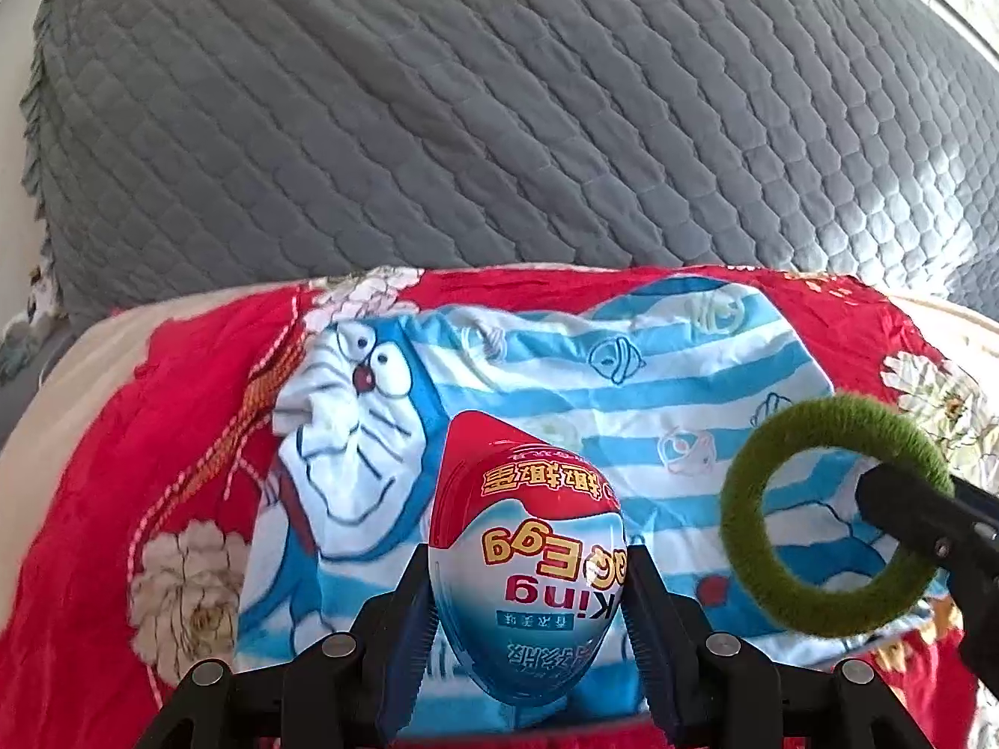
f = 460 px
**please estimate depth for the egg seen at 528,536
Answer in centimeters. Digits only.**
9.2

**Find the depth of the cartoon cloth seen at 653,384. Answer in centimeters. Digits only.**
29.0

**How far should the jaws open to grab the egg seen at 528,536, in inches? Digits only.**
1.8

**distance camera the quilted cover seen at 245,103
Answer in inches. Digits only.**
12.4

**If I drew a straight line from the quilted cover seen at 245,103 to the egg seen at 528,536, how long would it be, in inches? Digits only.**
20.7

